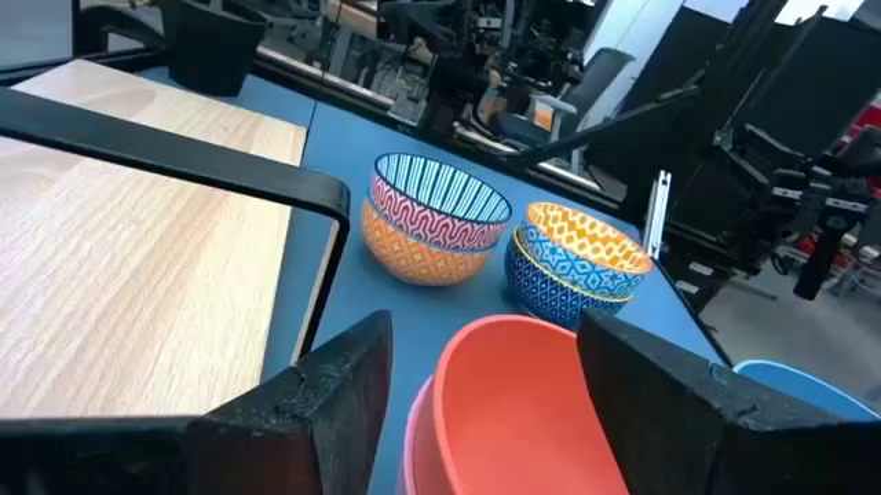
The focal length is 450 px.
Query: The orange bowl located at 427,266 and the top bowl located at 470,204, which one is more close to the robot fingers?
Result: The orange bowl
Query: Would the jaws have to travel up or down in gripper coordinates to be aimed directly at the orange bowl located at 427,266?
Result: Down
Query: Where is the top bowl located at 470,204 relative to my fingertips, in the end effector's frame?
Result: Right: 1.3 cm, down: 4.6 cm and forward: 31.3 cm
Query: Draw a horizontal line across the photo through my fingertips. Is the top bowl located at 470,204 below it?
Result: No
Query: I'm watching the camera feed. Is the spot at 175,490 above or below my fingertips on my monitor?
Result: Below
